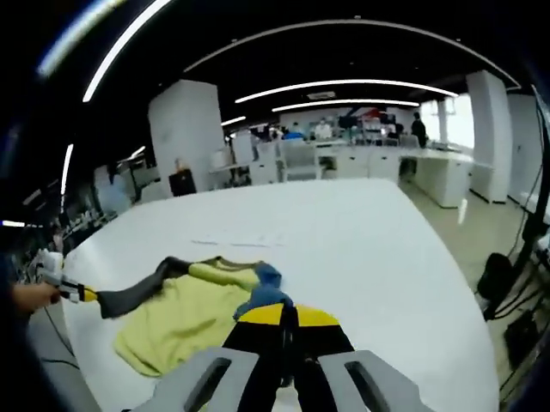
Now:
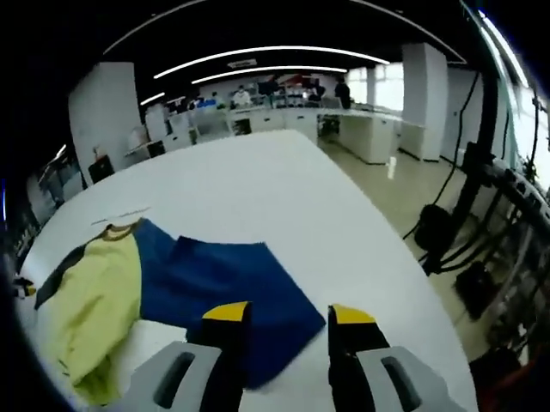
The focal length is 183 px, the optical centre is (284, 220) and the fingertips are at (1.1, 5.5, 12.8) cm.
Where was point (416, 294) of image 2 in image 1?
[468, 344]
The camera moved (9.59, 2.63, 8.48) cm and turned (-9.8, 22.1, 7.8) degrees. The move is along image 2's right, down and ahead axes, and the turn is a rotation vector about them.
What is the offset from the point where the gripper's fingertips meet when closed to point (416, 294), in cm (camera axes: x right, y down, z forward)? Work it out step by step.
Match in image 1: (468, 344)
Lens distortion: too large to triangulate
Depth ≈ 14.8 cm
Right of the camera ≈ 14.2 cm
Down from the camera ≈ 8.1 cm
From the fingertips = (right, down, depth) − fingertips = (14.2, 8.1, 14.8) − (1.1, 5.5, 12.8) = (13.1, 2.6, 2.0) cm
Between the fingers? no
